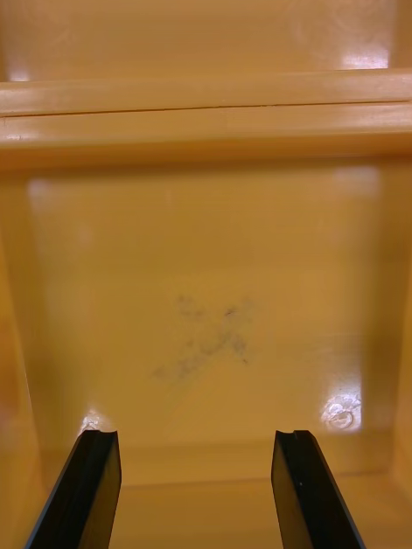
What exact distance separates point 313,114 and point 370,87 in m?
0.030

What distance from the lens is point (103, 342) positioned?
26.2 cm

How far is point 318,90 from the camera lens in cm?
16.9

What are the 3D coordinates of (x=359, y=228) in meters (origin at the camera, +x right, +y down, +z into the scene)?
(0.112, -0.033, 0.252)

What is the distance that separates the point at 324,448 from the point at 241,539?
3.88 inches

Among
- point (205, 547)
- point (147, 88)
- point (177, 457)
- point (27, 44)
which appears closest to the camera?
point (147, 88)

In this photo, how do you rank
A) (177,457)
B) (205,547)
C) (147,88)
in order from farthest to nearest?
1. (177,457)
2. (205,547)
3. (147,88)

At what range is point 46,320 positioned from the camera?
25.5cm

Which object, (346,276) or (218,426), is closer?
(346,276)

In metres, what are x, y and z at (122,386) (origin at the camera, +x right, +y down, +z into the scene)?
(-0.066, 0.089, 0.271)

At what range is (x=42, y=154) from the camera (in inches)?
7.22

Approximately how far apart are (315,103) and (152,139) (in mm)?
83

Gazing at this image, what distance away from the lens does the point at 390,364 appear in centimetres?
28.0

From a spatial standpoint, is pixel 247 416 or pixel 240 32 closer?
pixel 240 32

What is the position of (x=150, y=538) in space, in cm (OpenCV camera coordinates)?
(-4.1, 19.5, 25.2)

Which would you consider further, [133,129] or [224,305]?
[224,305]

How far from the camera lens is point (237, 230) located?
24.7 cm

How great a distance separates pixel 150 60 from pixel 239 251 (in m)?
0.138

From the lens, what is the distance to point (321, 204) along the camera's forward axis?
24.6 cm

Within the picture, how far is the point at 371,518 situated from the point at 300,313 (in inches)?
6.63

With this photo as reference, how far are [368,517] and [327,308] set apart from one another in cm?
16.6

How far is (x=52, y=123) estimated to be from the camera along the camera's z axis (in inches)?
6.53

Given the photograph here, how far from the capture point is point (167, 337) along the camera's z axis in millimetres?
263
